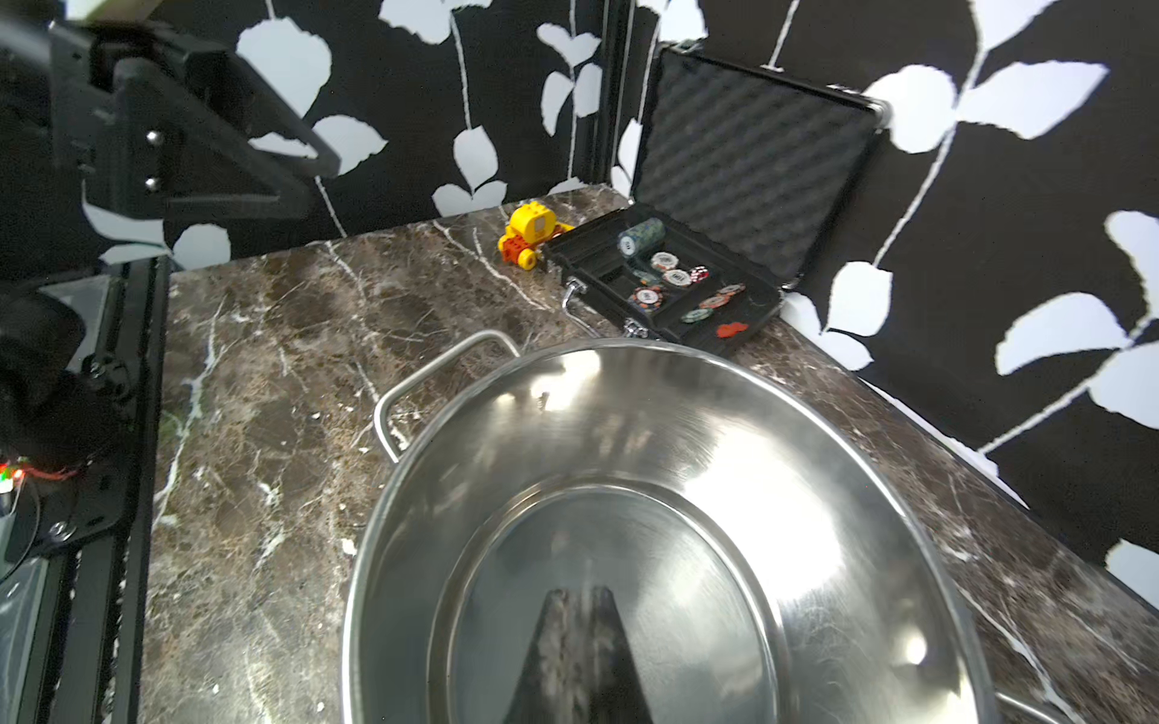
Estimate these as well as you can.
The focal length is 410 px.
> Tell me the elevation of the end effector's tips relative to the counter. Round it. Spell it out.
Twenty-four centimetres.
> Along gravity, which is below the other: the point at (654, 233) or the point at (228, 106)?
The point at (654, 233).
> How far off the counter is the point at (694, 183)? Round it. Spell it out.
Ten centimetres.
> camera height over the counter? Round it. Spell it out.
Thirty-five centimetres.
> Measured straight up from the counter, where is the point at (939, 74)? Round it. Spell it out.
Twenty-seven centimetres.
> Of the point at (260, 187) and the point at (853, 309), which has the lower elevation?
The point at (853, 309).
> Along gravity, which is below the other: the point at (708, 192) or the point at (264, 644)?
The point at (264, 644).
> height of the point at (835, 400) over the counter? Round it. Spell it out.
Zero centimetres.
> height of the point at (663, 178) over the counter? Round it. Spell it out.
Nine centimetres.
